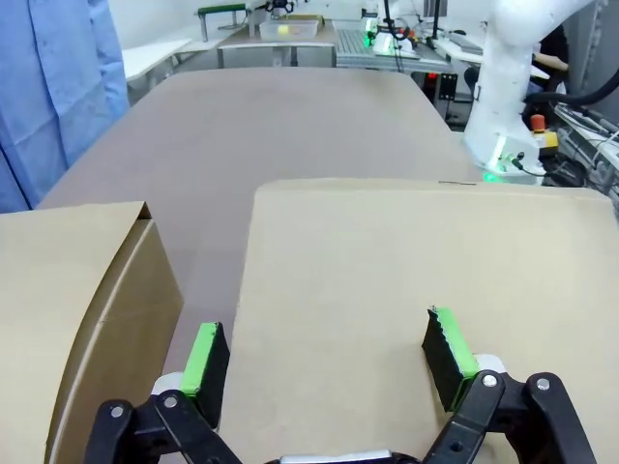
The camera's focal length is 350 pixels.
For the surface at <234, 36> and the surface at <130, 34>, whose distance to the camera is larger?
surface at <130, 34>
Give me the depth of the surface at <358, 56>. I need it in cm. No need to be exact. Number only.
151
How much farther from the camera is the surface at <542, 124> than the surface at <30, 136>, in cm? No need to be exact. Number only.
26
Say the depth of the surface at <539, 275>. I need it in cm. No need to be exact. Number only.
17
